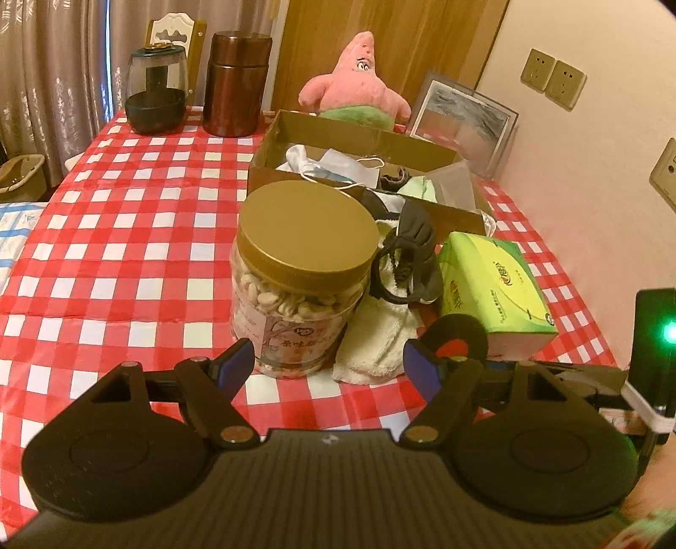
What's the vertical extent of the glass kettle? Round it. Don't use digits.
sixteen centimetres
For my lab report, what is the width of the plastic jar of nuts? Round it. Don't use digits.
nine centimetres
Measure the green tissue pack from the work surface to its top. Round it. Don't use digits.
ten centimetres
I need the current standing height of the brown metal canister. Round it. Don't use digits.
nineteen centimetres
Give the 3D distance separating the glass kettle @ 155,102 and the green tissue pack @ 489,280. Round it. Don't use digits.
fifty-eight centimetres
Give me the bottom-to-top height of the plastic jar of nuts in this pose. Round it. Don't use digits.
thirteen centimetres
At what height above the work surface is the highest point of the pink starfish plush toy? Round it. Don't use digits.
twenty-one centimetres
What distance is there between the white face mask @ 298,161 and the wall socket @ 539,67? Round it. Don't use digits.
fifty-seven centimetres
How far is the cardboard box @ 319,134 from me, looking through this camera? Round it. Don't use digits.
fifty-three centimetres
